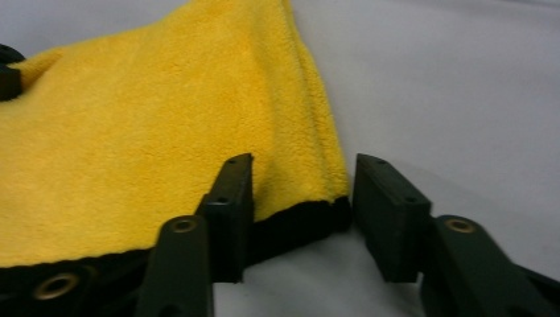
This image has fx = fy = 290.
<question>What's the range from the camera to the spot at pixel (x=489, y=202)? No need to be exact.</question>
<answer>10 centimeters</answer>
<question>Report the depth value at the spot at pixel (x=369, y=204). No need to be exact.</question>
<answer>8 centimeters</answer>
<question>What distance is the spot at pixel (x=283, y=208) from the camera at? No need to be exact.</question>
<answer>9 centimeters</answer>
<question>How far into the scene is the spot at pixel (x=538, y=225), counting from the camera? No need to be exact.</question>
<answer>10 centimeters</answer>
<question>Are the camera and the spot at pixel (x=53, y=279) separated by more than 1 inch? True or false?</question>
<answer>True</answer>
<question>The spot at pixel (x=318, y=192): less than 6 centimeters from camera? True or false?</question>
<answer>False</answer>
